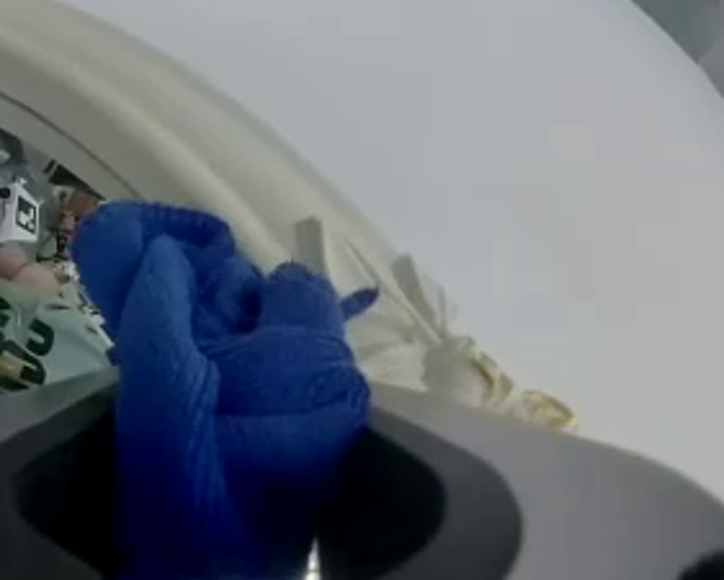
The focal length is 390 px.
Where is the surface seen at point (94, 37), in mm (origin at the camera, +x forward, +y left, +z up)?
(115, 111, 106)

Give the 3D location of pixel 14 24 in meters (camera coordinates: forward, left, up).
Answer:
(0.097, 0.149, 0.112)

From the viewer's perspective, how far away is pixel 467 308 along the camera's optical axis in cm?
20.5

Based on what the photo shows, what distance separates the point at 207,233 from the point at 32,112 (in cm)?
12.4

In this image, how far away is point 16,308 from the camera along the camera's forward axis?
43.4 centimetres

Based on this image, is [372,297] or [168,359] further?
[372,297]

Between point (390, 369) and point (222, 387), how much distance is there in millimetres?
50

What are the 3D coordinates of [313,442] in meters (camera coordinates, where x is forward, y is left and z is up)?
(0.085, 0.009, -0.032)

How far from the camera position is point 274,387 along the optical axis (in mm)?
83

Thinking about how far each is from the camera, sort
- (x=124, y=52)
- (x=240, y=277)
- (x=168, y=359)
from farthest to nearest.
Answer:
(x=124, y=52)
(x=240, y=277)
(x=168, y=359)

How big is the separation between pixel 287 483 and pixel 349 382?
25 millimetres

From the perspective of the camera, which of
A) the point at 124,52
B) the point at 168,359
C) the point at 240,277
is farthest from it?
the point at 124,52

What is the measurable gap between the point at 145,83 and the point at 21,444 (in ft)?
0.426

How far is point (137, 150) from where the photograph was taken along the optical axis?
0.372ft

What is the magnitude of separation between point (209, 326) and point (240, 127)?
0.081 meters

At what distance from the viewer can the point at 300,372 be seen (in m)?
0.086

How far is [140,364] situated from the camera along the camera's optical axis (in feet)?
0.237

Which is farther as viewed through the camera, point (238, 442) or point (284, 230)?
point (284, 230)

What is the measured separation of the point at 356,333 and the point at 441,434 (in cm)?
4.0

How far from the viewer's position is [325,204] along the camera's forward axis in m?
0.130

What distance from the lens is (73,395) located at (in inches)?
2.96

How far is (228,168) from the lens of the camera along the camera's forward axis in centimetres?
12.0
